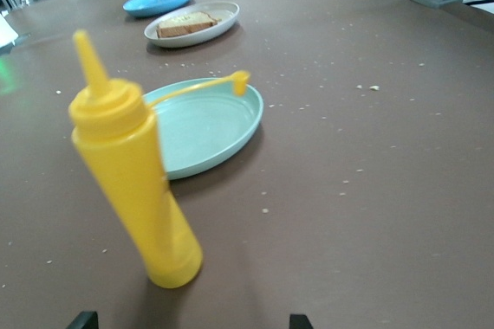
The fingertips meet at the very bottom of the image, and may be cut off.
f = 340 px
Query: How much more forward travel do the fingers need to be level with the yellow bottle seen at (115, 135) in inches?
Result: 0.6 inches
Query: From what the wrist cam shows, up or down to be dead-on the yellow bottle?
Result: Up
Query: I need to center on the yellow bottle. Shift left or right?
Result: Left
